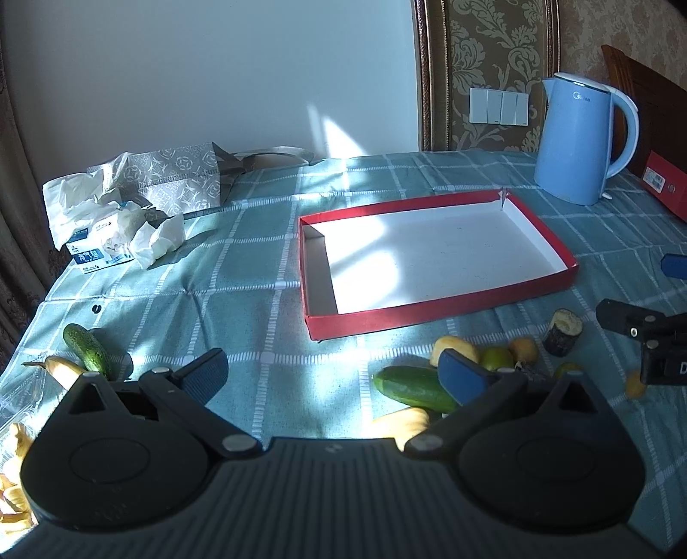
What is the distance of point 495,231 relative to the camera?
1.321 feet

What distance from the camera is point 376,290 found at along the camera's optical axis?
0.346 m

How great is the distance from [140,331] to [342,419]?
264 millimetres

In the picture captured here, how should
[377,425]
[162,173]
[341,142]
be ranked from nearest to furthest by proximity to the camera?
[377,425], [162,173], [341,142]

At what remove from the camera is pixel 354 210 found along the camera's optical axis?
42.8cm

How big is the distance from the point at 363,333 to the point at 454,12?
707 mm

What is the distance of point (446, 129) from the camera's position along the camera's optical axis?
0.677 metres

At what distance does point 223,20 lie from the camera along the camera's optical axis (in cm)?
55.5

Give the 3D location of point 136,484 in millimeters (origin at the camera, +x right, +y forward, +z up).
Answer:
(-36, 41, -39)

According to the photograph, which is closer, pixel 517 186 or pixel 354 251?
pixel 354 251

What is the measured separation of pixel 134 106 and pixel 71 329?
0.676 metres

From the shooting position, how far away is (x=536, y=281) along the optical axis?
287mm

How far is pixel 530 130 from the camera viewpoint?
2.209 ft

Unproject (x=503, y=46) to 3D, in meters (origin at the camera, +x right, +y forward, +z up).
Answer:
(0.406, 0.540, 0.539)

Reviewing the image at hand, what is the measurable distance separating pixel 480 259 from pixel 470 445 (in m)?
0.349

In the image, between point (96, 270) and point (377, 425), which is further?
point (96, 270)

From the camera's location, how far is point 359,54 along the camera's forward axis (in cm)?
62.8

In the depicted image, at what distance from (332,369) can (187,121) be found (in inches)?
29.78

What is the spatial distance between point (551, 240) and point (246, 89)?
0.728 meters

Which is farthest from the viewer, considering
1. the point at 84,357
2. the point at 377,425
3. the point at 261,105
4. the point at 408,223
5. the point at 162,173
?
the point at 261,105

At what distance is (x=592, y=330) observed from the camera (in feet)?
0.858

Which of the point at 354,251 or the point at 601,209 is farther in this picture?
the point at 601,209

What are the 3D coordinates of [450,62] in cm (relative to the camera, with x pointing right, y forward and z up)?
(26.5, 57.7, 47.6)
